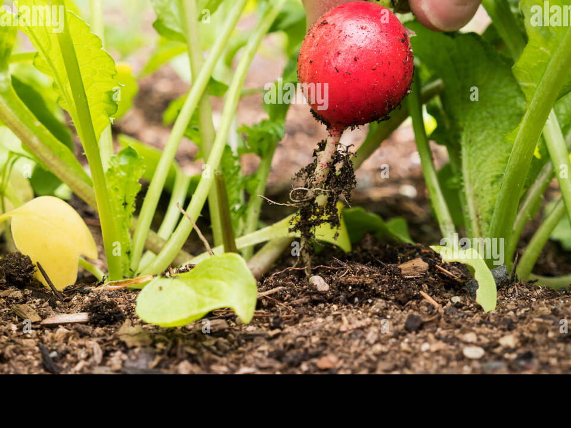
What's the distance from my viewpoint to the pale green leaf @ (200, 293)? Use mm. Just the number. 186
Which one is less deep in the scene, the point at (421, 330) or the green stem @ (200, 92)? point at (421, 330)
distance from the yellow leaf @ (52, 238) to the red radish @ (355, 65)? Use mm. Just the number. 83
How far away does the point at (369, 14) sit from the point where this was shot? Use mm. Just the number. 219
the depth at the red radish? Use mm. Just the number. 216
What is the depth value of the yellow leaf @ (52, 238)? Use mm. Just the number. 221
